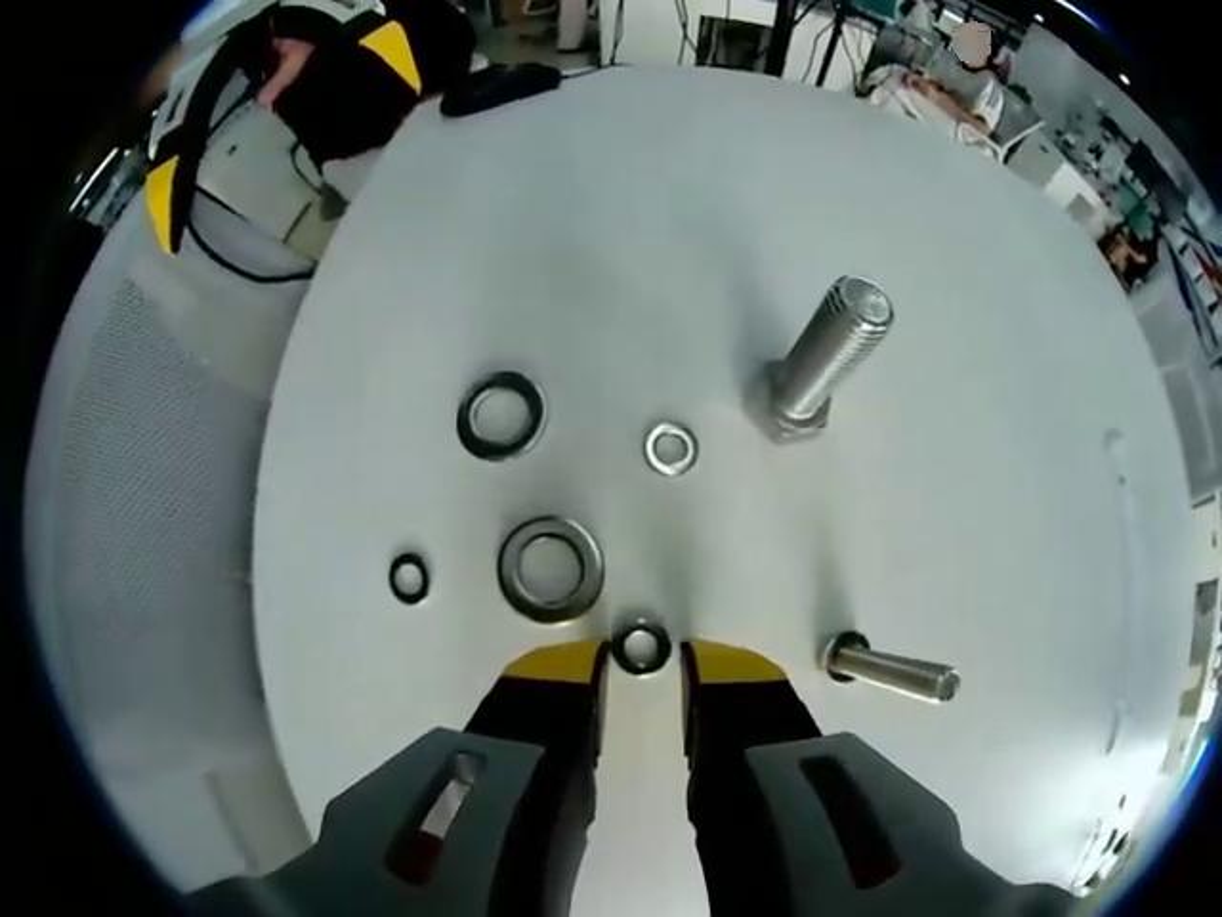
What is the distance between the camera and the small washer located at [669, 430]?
roughly 6 in
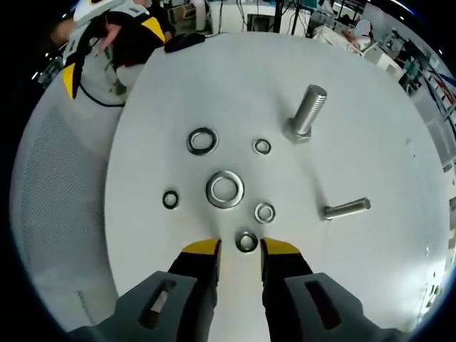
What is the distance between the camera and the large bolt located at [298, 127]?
roughly 6 in
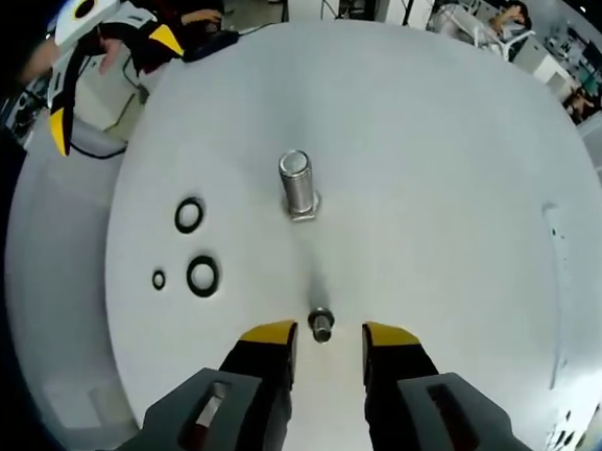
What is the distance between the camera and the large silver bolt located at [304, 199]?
roughly 6 in
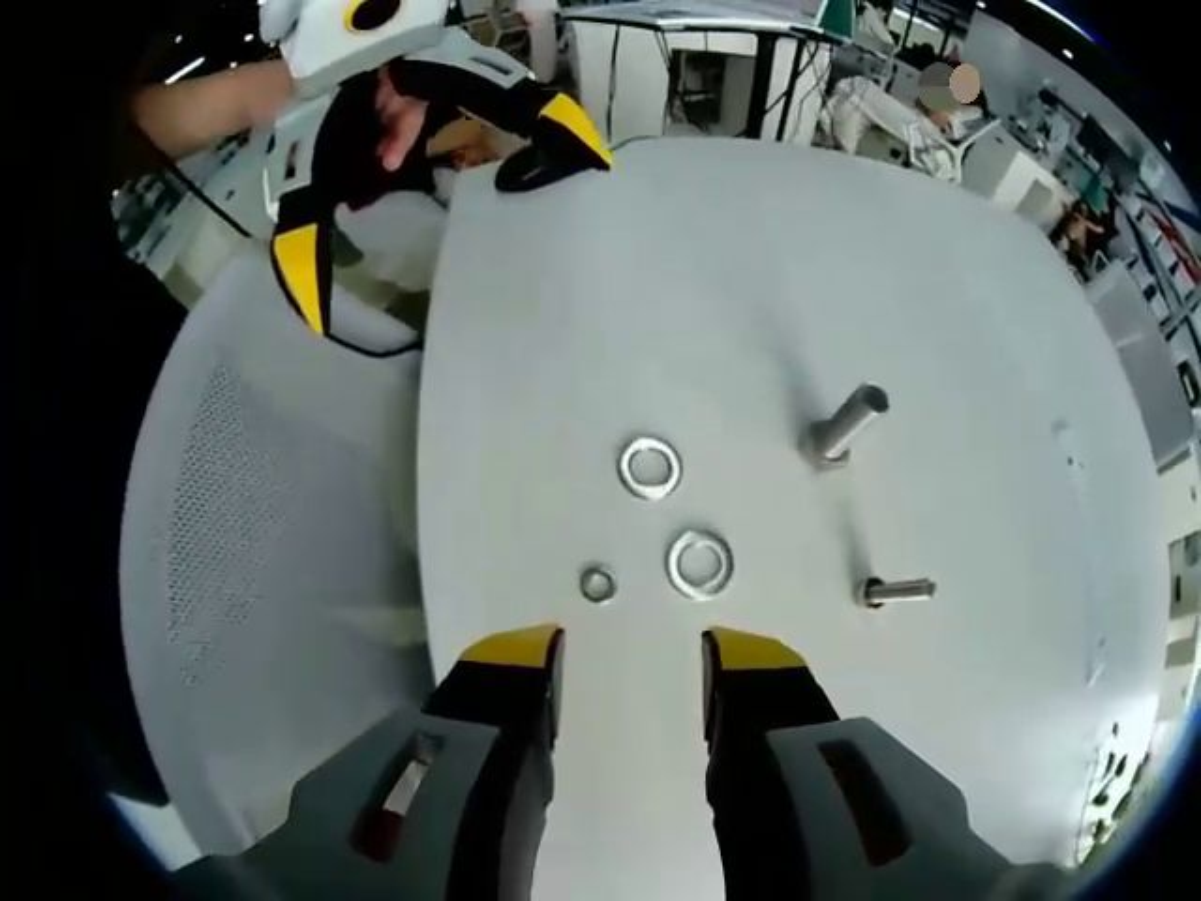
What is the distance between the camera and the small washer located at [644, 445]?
roughly 9 in
